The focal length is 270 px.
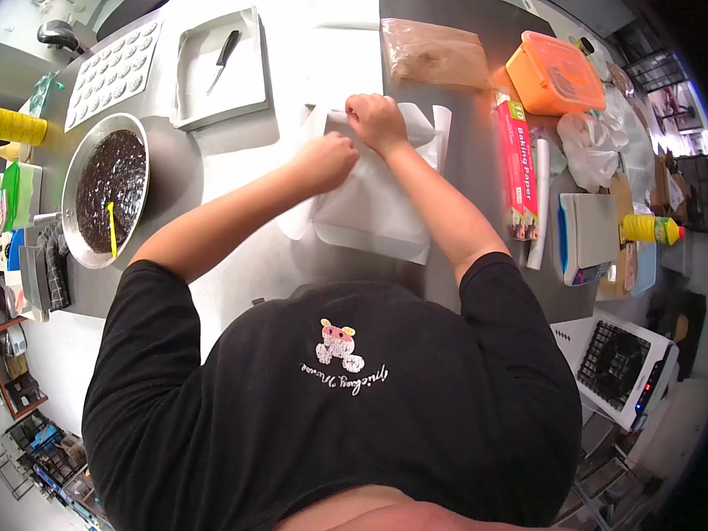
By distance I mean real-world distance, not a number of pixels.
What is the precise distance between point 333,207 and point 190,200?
309mm

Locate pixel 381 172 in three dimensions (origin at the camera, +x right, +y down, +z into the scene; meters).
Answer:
(0.050, -0.161, 0.452)

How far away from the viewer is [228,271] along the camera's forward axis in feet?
1.586

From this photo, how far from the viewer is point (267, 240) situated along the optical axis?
501mm

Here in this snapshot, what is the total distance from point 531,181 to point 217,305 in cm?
71.1

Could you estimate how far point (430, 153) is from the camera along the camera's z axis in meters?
0.432

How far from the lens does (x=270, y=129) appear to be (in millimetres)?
518

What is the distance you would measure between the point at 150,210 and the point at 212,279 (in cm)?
22.6

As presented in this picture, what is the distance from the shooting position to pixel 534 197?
48.8 centimetres

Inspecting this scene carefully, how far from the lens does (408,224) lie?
445 mm

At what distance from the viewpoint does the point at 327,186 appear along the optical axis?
0.342 meters

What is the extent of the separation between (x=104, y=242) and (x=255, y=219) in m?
0.464

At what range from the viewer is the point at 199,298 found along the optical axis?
1.546 ft

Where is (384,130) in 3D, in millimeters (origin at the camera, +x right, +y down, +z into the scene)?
(50, -199, 367)

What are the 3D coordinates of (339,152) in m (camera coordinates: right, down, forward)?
(-0.016, -0.145, 0.328)

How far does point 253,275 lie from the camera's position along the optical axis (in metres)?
0.501

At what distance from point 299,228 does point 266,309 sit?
0.223 meters
